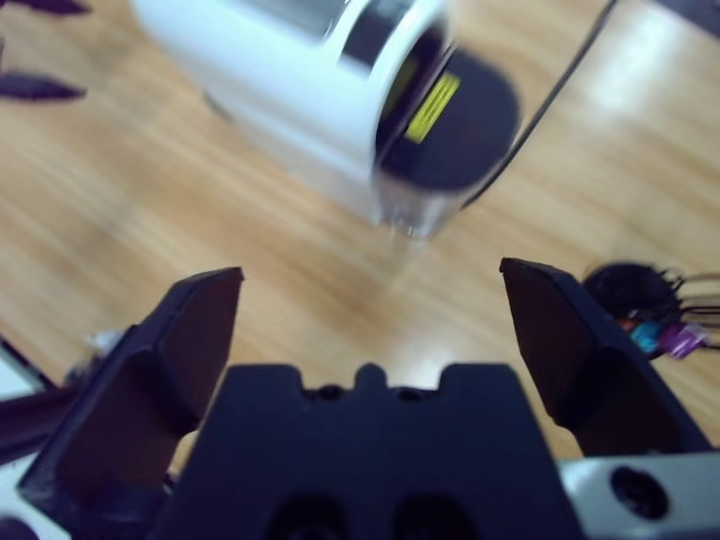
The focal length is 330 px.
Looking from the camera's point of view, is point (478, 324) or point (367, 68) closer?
point (367, 68)

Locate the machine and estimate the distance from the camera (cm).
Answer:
[338,91], 18.9 cm

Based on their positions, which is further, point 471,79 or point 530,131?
point 530,131

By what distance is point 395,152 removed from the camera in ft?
0.738

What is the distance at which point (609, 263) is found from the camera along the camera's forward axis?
36.6 cm

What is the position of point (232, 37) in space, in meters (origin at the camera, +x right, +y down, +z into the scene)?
(-0.082, -0.149, 0.199)

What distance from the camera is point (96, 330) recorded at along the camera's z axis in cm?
40.5

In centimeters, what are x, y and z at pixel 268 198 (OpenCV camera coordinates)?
(-12.2, -10.6, 40.3)

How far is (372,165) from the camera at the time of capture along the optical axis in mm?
228

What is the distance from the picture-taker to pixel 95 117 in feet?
1.403

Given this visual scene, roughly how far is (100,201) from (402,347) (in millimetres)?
417

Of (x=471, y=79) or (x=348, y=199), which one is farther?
(x=348, y=199)

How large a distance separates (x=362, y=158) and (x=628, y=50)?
0.403m

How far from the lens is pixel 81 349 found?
0.404 m

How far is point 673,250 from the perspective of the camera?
0.363 metres

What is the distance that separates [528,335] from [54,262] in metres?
0.548

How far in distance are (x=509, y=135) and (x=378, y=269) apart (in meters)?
0.203

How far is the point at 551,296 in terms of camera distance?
90mm
